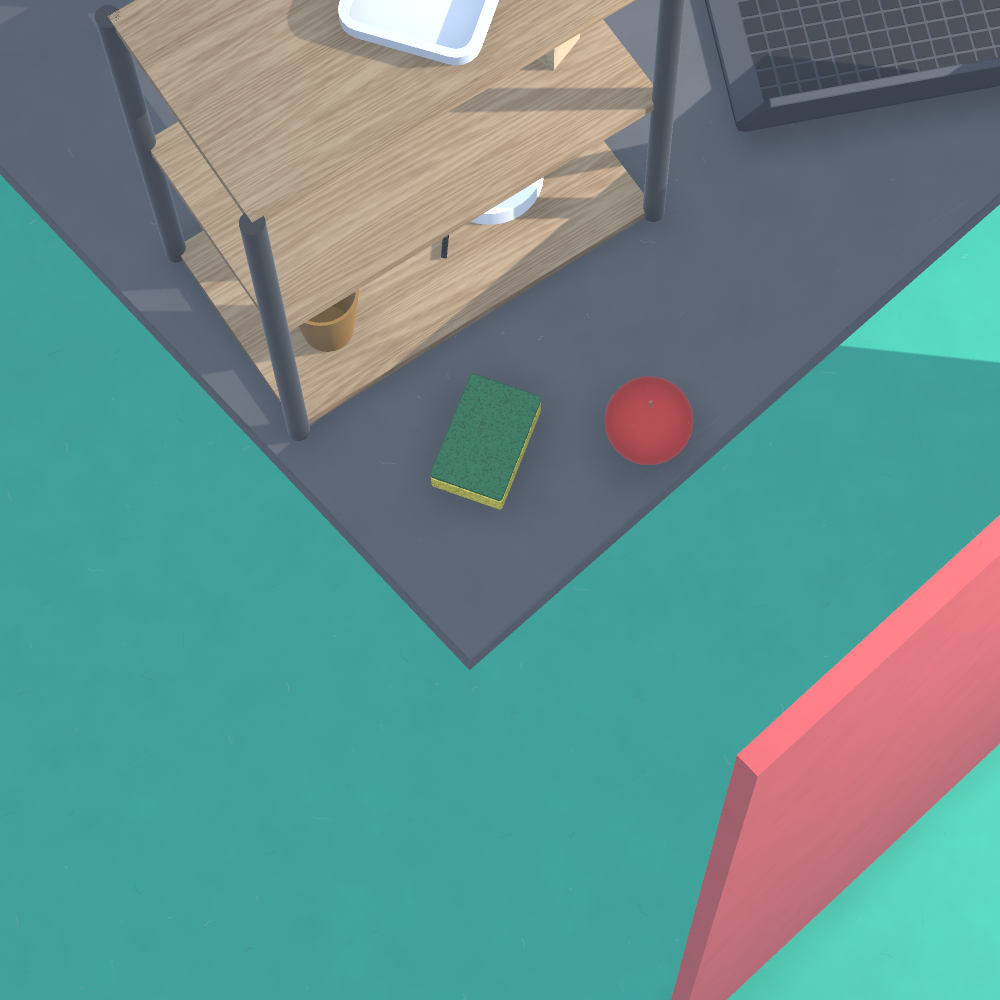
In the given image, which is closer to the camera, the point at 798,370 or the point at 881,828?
the point at 798,370

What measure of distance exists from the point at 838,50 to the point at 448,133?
462 millimetres

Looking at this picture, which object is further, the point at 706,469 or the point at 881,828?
the point at 706,469

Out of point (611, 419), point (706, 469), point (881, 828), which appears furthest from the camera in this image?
point (706, 469)

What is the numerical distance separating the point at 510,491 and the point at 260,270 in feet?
1.39

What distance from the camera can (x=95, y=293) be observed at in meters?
3.31

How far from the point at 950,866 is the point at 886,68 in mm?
923

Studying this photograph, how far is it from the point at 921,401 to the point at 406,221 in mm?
1063

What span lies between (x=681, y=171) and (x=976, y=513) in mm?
764

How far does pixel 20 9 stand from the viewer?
2.69 meters

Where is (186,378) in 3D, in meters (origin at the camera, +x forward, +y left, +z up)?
(3.272, 0.366, 0.142)

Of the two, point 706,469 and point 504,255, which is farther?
point 706,469

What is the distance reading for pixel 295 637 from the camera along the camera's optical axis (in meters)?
3.17

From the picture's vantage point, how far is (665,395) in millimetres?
2472

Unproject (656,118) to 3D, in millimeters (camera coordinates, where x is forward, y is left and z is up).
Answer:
(2413, -135, 329)

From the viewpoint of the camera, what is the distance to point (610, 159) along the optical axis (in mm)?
2616

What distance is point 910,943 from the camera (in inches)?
119.69

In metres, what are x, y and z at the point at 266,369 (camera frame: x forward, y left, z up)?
(2.549, 0.213, 0.119)

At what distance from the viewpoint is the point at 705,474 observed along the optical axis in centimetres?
322.4

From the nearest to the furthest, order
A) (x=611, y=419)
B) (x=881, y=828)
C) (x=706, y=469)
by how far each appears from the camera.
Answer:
(x=611, y=419)
(x=881, y=828)
(x=706, y=469)

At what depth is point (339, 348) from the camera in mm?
2553

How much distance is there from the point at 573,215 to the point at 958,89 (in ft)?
1.24

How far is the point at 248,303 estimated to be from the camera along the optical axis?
2.57 m
